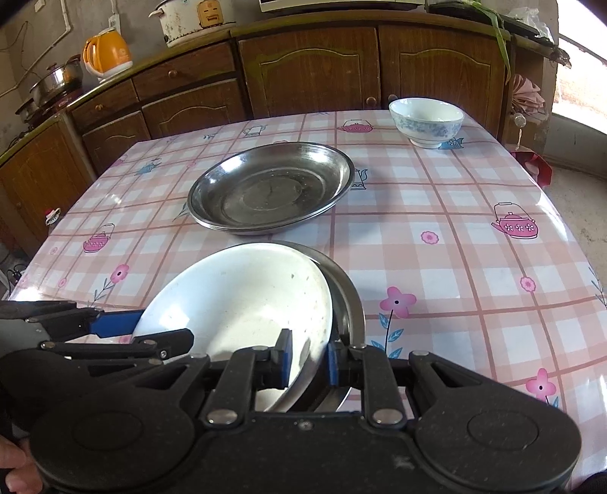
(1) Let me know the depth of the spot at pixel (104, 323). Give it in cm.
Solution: The spot at pixel (104, 323) has a depth from the camera of 16.2 cm.
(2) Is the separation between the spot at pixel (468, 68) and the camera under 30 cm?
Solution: no
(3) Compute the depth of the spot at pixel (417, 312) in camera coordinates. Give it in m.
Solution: The depth of the spot at pixel (417, 312) is 0.219 m.
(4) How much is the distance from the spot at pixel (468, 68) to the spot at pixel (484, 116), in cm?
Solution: The distance of the spot at pixel (468, 68) from the spot at pixel (484, 116) is about 15.3 cm.
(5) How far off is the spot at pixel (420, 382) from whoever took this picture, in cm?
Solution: Relative to the camera, the spot at pixel (420, 382) sits at a depth of 7.1 cm.
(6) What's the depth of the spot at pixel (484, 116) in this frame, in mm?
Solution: The depth of the spot at pixel (484, 116) is 602 mm.
